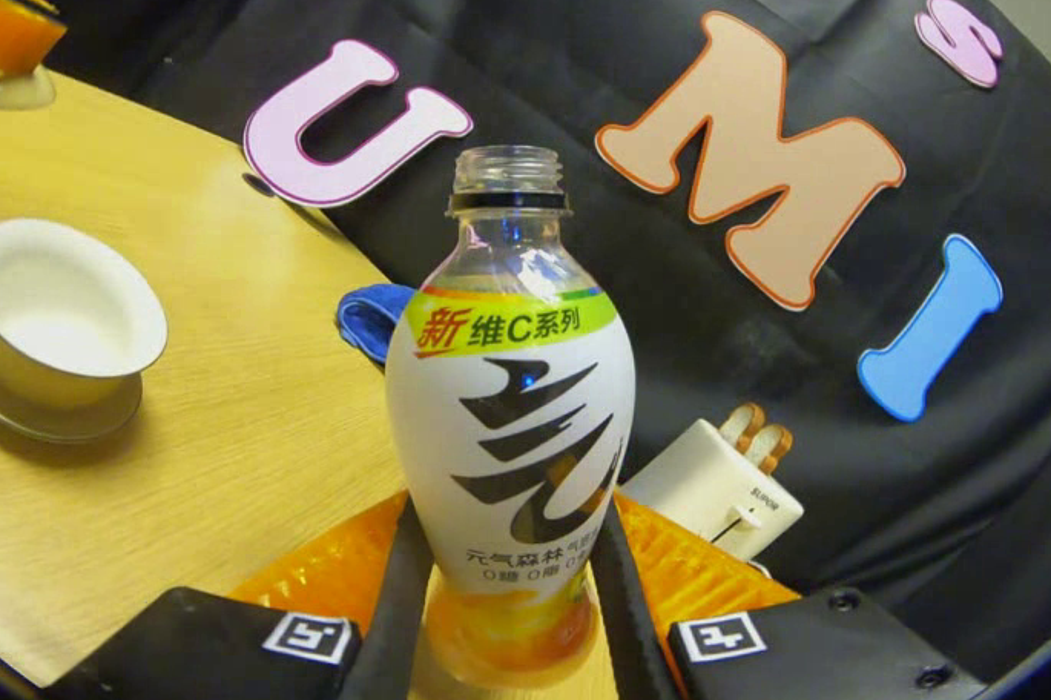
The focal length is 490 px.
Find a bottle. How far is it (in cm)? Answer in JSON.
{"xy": [511, 381], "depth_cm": 9.1}
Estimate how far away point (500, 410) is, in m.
0.091
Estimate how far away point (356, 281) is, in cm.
62.7
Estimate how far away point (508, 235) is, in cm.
10.5
